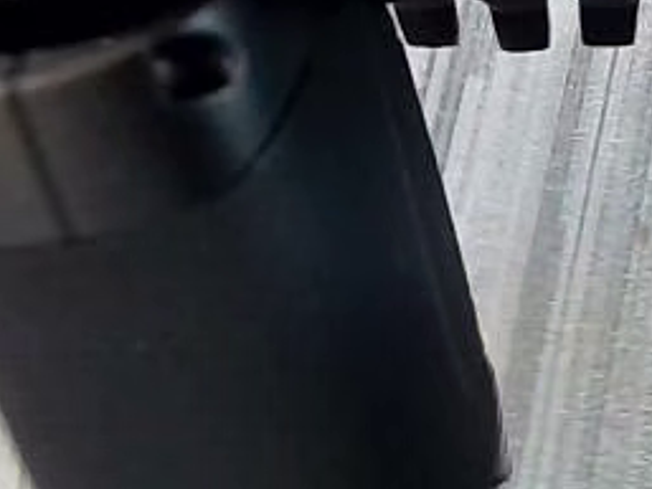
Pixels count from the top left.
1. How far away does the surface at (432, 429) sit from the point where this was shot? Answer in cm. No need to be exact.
6 centimeters
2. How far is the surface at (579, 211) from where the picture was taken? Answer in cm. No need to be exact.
54 centimeters
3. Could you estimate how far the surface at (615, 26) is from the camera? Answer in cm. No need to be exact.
14 centimeters
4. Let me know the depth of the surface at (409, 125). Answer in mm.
73 millimeters
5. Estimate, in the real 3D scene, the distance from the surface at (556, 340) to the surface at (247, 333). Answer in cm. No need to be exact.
52 centimeters
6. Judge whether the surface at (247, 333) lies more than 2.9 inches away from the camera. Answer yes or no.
no
